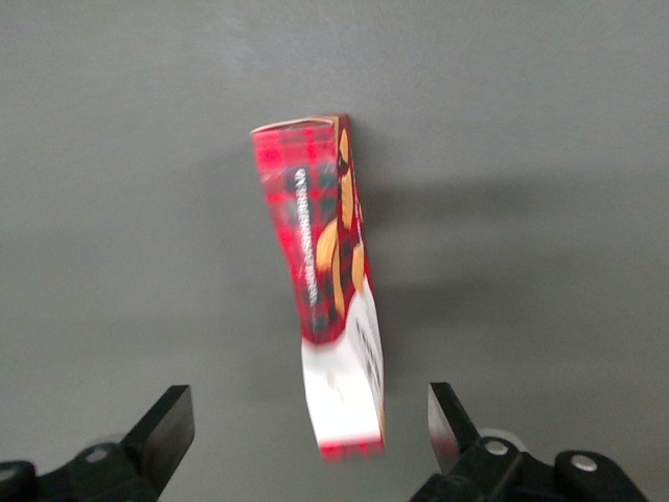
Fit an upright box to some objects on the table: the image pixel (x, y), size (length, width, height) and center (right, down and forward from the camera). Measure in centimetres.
- red plaid shortbread box: [305, 166]; [20.5, 4.7, 10.1]; [0.0, 2.1, 26.7] cm

